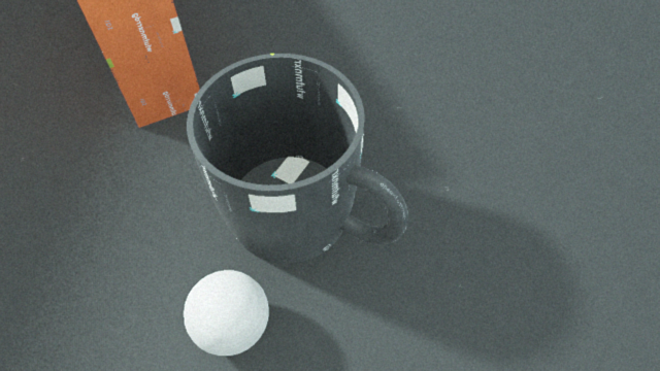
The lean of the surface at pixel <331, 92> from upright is 0°.
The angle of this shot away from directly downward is 33°.
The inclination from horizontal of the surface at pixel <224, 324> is 35°.
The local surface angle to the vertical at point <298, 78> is 1°.
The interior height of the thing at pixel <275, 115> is 83mm.
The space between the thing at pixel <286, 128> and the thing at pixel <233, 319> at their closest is 17mm.
